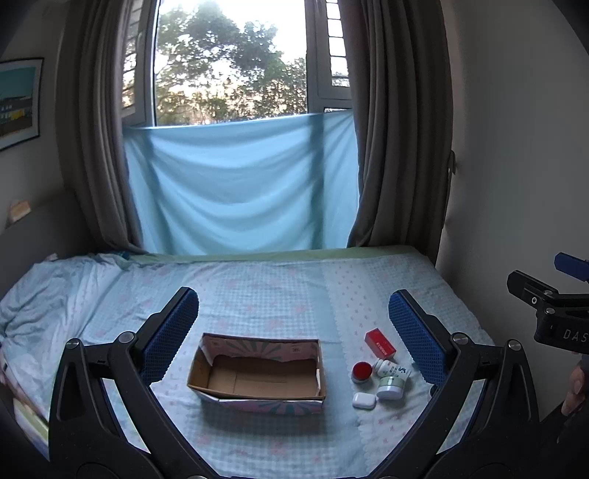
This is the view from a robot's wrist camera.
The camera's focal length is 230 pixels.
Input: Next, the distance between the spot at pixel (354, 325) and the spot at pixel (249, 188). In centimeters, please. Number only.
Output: 81.4
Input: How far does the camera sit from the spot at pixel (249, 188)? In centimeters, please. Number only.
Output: 113.0
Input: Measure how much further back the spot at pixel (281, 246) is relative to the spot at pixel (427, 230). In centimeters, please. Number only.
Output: 24.9
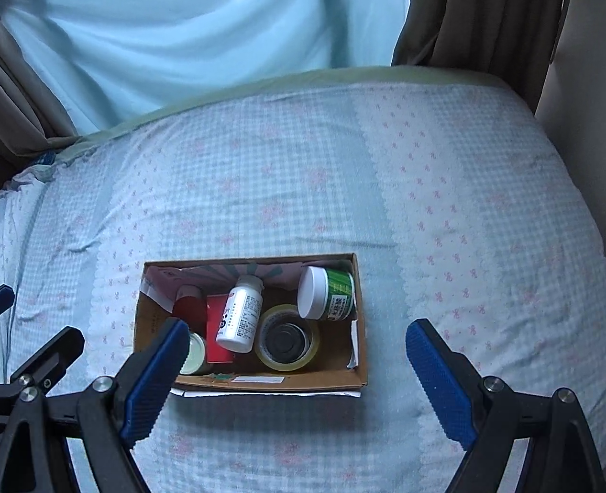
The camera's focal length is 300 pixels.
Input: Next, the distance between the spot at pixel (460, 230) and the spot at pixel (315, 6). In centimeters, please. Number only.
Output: 74.7
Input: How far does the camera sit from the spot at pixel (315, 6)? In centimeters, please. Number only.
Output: 65.5
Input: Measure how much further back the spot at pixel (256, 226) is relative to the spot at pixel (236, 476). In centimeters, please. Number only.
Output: 17.2
